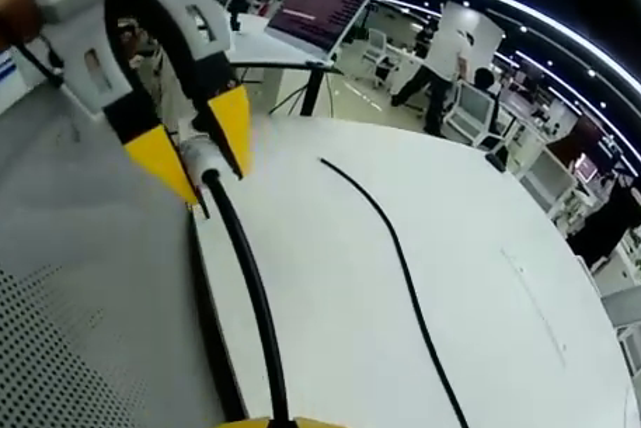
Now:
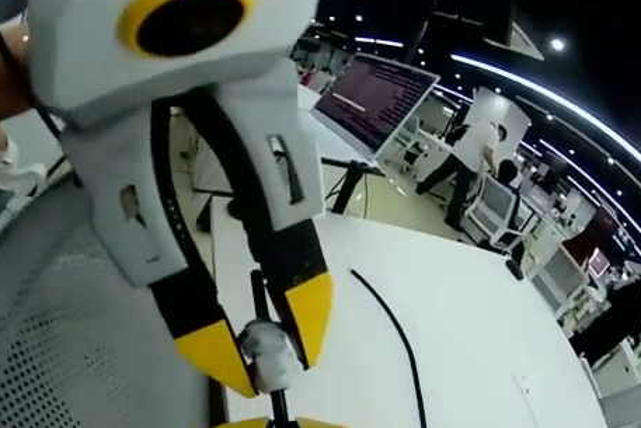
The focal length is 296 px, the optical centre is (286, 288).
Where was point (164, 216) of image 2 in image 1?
[105, 55]
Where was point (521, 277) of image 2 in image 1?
[503, 170]
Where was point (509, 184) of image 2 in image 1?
[487, 90]
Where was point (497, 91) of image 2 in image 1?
[465, 5]
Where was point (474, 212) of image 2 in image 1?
[453, 118]
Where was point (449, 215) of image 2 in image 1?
[428, 124]
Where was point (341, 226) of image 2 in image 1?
[308, 126]
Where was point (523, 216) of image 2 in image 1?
[504, 122]
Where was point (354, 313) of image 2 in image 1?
[328, 196]
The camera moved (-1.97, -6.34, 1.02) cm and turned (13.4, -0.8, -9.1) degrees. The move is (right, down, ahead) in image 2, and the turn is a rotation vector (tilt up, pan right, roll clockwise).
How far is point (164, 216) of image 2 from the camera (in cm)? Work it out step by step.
In image 1: (105, 55)
Lens distortion: too large to triangulate
Depth ≈ 8.7 cm
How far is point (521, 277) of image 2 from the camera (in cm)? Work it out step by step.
In image 1: (503, 170)
Lens distortion: too large to triangulate
Depth ≈ 85.0 cm
